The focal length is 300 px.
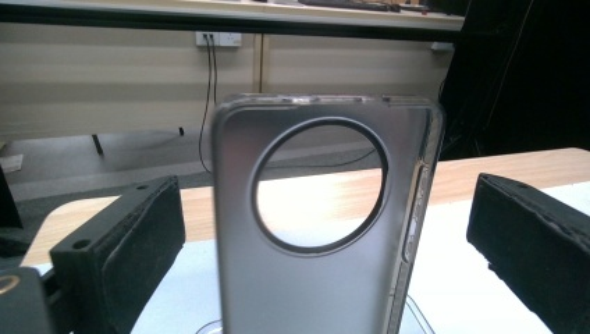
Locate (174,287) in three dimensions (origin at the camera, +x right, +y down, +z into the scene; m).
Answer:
(-0.086, 0.086, 0.213)

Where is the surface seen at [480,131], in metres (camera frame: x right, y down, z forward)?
(0.895, -0.172, 1.449)

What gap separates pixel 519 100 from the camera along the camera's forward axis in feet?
4.362

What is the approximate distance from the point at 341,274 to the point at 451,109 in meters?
1.393

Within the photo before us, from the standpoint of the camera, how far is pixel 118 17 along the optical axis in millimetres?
713

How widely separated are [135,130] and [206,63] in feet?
1.328

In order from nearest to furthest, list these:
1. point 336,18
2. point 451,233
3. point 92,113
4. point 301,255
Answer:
1. point 301,255
2. point 451,233
3. point 336,18
4. point 92,113

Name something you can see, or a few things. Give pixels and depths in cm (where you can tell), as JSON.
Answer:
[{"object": "wall socket", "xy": [217, 36]}, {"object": "case", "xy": [306, 292], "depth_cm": 12.1}]

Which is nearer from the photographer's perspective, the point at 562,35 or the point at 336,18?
the point at 336,18

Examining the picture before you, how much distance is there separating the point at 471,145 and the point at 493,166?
114.6 cm

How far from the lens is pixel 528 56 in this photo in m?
1.198

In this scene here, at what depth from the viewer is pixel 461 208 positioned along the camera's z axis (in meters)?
0.321

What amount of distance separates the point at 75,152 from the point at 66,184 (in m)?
0.277

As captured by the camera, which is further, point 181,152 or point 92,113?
point 181,152

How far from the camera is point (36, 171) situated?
4.539ft

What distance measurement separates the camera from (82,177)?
1.398 m

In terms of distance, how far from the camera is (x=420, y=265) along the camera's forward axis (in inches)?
9.84

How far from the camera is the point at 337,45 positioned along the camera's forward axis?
4.528 ft
